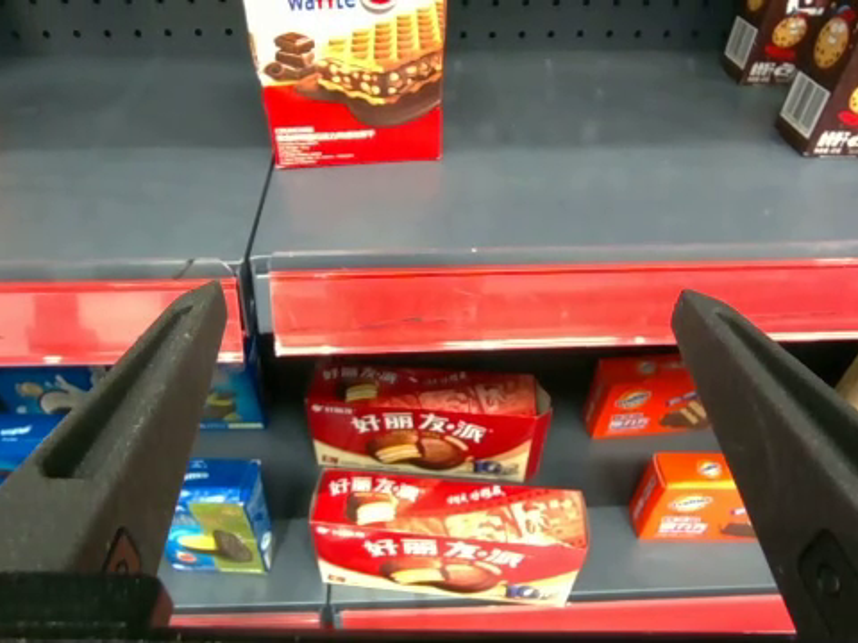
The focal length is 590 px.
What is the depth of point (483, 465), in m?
0.597
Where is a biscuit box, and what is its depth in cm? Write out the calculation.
Position in the image: (463, 538)
Edge pixels: (312, 523), (587, 551)
Span in pixels = sqrt((587 - 312)^2 + (551 - 523)^2) = 276 px
Actual span ≈ 22.0 cm
Depth = focal length * actual span / span in pixels = 590 * 22.0 / 276 = 47.0 cm
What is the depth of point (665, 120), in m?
0.370
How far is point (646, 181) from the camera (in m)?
0.314
